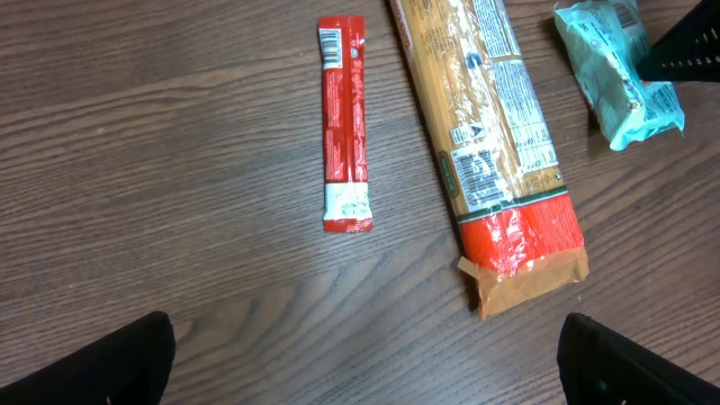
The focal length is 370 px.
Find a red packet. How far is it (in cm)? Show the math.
Position in the image: (349, 215)
Endpoints: (324, 125), (364, 123)
Span in the image = √((364 - 324)² + (125 - 123)²) = 40 px
Actual span ≈ 2.8 cm
Depth = focal length · actual span / span in the image = 370 · 2.8 / 40 = 25.9 cm
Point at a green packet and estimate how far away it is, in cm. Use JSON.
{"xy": [636, 105], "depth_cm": 26.4}
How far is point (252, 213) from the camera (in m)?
0.247
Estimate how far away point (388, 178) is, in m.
0.264
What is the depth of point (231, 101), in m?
0.253
